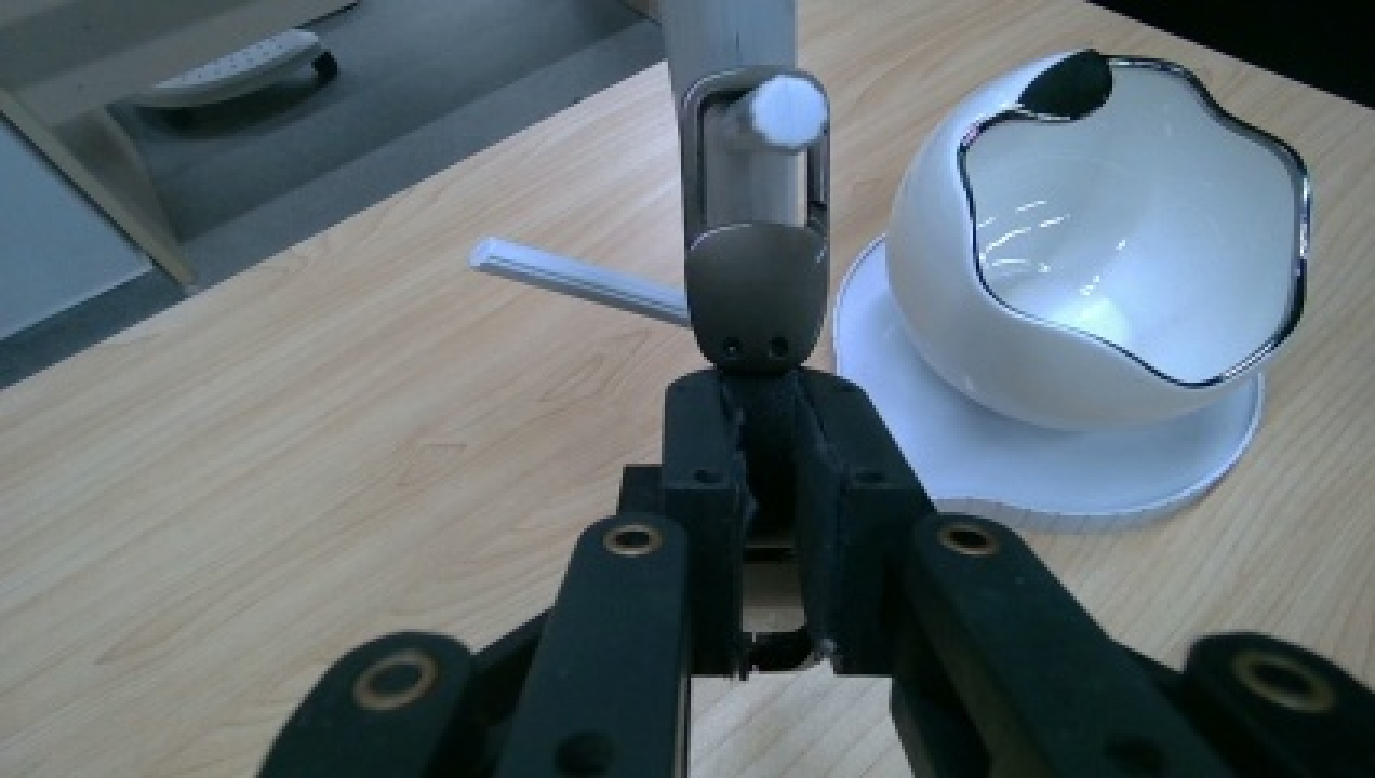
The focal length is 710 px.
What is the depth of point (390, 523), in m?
0.29
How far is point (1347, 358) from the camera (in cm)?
29.1
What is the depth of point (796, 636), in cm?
10.1
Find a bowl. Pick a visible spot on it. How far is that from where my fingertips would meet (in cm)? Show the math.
Where the fingertips would meet: pixel (747, 436), depth ~ 11.4 cm
Bowl: pixel (1100, 218), depth ~ 28.5 cm
Forward = object depth - fingertip depth = 28.5 - 11.4 = 17.1 cm
Right of the fingertips ~ 15.8 cm
Down from the fingertips ~ -7.7 cm
Total distance = sqrt(forward**2 + right**2 + down**2) = sqrt(17.1**2 + 15.8**2 + (-7.7)**2) = 24.5 cm
